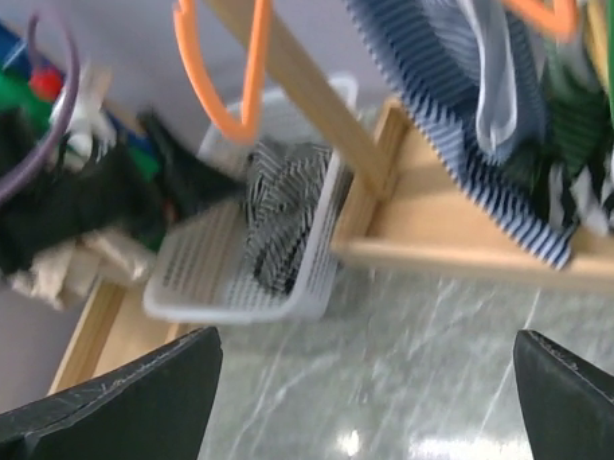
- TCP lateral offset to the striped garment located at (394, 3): Right 1.2 centimeters.
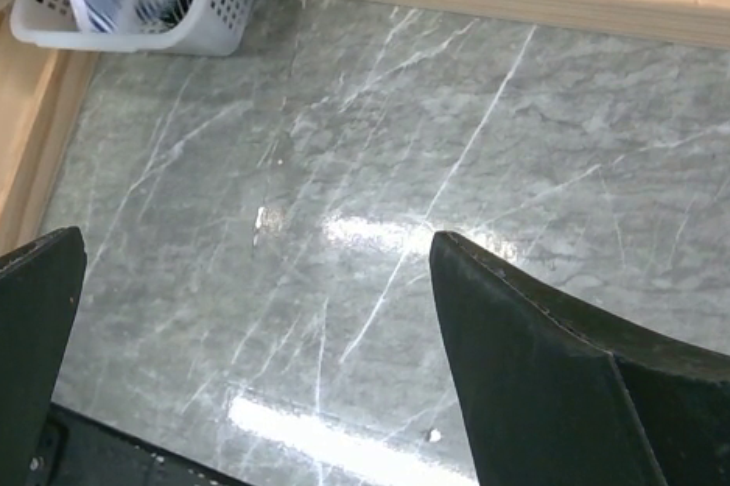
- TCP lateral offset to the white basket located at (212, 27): Left 5.1 centimeters.
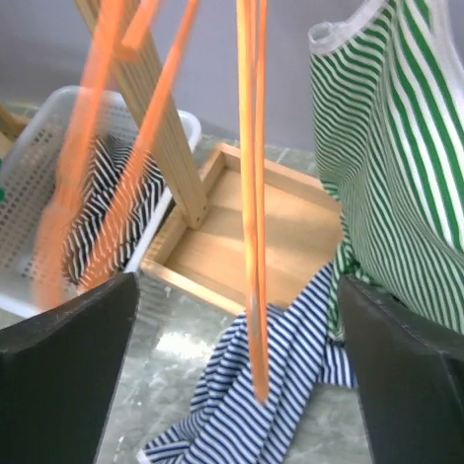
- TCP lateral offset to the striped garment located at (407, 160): Right 11.0 centimeters.
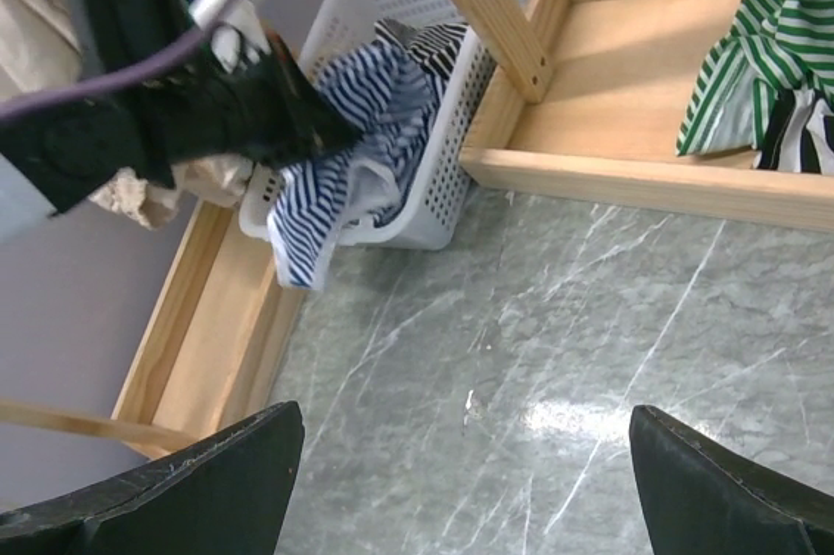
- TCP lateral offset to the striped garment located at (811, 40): Right 21.5 centimeters.
